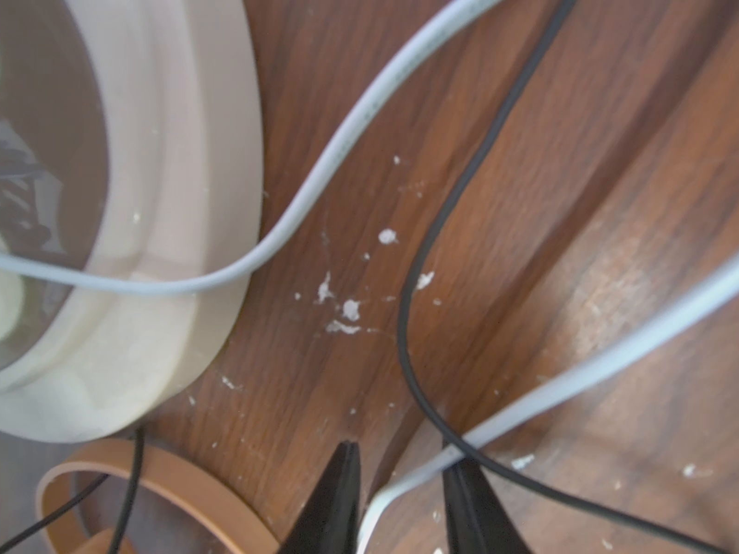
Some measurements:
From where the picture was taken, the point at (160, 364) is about 9.6 centimeters away.
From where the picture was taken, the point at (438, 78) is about 6.7 centimeters away.
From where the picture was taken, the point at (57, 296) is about 8.9 centimeters away.
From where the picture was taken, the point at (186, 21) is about 6.4 centimeters away.
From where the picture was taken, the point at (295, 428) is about 11.1 centimeters away.
